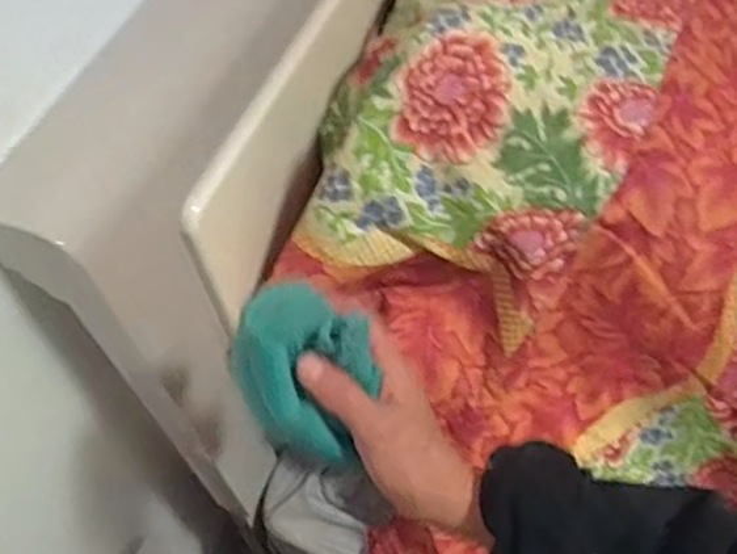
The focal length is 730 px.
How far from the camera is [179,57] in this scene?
2.068 ft

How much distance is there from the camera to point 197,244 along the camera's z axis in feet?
2.147

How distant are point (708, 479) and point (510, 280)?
1.129 ft

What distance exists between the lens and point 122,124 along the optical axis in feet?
1.966

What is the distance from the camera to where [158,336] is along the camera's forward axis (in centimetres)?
63.2

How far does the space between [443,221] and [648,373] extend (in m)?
0.271

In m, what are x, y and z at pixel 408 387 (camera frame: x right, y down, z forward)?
(0.024, 0.066, 0.432)

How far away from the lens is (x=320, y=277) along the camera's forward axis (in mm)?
704

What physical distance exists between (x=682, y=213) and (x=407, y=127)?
0.271 meters

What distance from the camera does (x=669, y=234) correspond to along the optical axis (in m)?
0.684

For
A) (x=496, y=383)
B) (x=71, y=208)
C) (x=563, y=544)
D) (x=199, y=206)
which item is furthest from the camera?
(x=496, y=383)

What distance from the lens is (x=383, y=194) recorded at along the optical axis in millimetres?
680

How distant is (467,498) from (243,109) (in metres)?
0.417

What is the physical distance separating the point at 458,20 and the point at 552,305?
0.289 m

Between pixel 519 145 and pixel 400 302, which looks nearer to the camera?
pixel 519 145

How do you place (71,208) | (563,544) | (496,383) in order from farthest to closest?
(496,383) → (71,208) → (563,544)

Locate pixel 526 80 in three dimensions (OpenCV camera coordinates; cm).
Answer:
(14.7, -18.2, 67.8)

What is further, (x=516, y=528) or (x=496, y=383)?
(x=496, y=383)

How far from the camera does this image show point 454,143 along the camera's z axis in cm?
67.9

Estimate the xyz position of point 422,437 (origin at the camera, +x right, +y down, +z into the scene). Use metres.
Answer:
(0.031, 0.093, 0.421)

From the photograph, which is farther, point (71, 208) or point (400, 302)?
point (400, 302)

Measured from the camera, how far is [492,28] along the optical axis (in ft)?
2.242

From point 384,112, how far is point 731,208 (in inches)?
13.74
